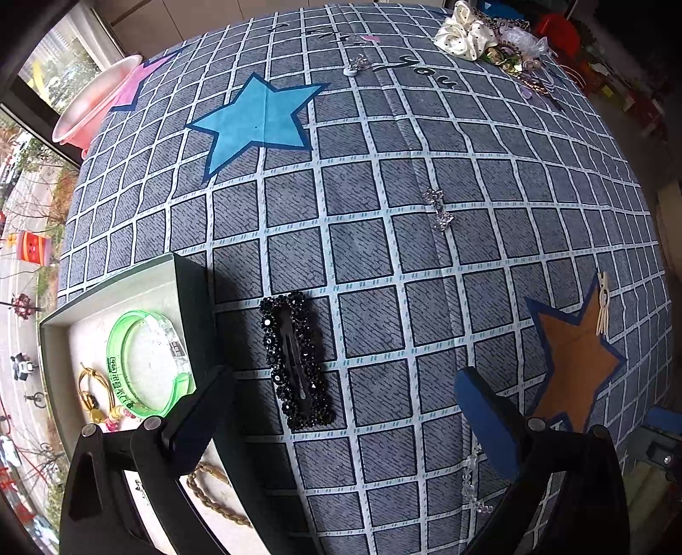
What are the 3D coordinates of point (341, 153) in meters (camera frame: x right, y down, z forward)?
(-0.002, -0.098, 0.170)

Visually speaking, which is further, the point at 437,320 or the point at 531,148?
the point at 531,148

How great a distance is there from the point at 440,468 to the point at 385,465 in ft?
0.124

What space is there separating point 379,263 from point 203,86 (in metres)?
0.274

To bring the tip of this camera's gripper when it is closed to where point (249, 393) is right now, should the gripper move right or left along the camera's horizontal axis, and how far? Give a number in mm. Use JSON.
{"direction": "left", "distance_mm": 58}

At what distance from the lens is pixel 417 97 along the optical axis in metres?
0.180

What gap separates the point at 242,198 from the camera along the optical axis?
16.5cm

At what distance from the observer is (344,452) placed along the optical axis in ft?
0.464

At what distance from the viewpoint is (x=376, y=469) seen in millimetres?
139

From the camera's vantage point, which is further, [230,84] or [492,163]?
[230,84]

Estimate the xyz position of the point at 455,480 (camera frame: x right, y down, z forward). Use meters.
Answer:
(0.076, 0.129, 0.135)

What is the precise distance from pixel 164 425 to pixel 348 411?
10.8cm

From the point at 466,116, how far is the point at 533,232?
116 millimetres

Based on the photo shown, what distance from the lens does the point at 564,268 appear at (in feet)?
0.509

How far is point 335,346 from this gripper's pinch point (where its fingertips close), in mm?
21

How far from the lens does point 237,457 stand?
0.413ft

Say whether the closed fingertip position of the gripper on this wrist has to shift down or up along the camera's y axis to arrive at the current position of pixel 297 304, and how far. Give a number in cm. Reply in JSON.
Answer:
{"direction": "up", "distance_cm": 2.8}

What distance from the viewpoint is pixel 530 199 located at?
164mm

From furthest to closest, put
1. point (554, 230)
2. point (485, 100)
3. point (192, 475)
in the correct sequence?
point (485, 100), point (554, 230), point (192, 475)

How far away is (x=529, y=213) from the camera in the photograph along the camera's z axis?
162 millimetres

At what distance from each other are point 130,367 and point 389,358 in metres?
0.191

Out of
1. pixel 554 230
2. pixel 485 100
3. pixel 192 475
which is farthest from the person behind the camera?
pixel 485 100

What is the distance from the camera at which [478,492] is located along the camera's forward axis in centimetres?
13.1

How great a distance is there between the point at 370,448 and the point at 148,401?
16.1 centimetres

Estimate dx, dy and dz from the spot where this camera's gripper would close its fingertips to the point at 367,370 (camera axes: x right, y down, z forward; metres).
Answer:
(0.014, 0.011, 0.017)

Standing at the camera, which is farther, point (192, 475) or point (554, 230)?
point (554, 230)

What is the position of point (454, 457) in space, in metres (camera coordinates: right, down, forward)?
(0.073, 0.109, 0.137)
